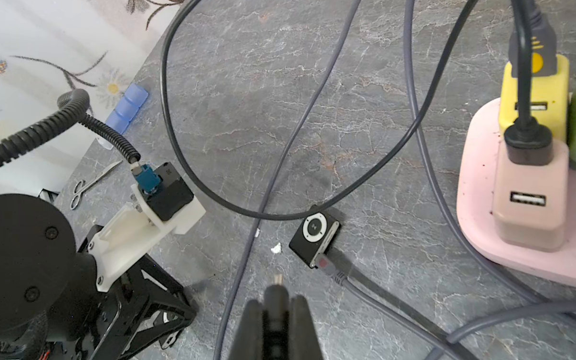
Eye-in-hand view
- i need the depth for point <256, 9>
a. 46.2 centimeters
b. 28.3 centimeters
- a. 46.2 centimeters
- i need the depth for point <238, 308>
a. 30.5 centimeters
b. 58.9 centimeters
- a. 30.5 centimeters
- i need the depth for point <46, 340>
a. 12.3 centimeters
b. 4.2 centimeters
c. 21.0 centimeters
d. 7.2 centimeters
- c. 21.0 centimeters
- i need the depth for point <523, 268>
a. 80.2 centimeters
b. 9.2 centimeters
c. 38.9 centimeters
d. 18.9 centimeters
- d. 18.9 centimeters
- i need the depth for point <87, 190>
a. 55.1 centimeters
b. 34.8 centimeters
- a. 55.1 centimeters
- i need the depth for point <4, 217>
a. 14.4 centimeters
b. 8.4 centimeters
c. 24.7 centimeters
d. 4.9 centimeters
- a. 14.4 centimeters
